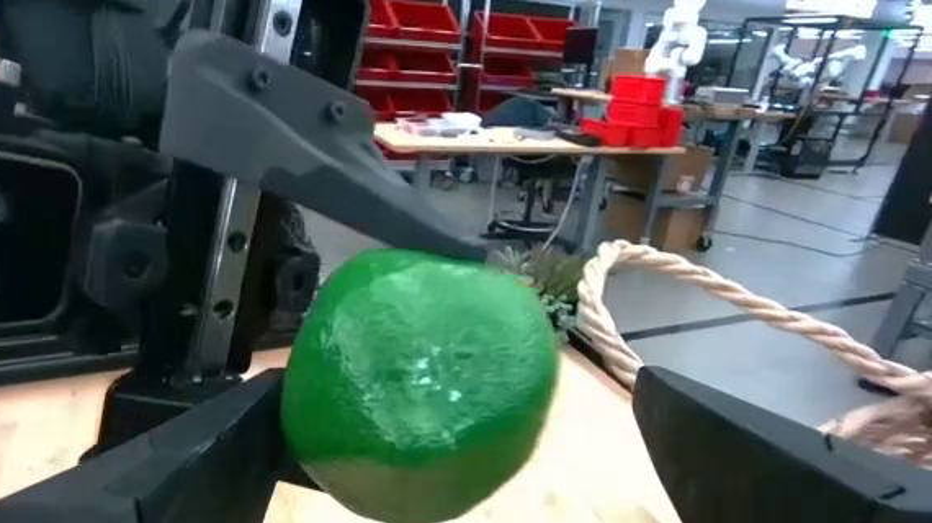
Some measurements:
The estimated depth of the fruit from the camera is 8.0 cm.
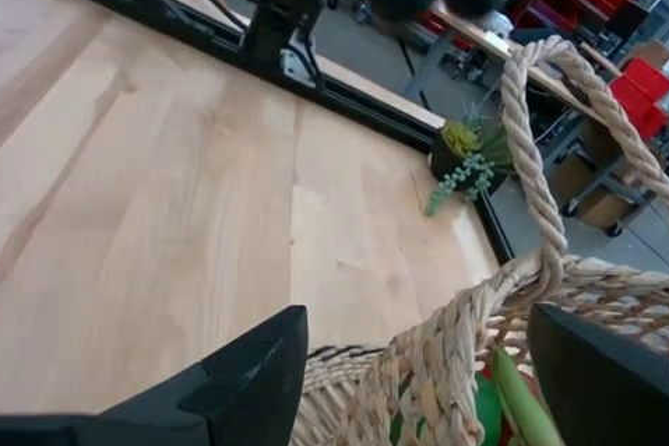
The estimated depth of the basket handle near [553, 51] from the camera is 22.3 cm.
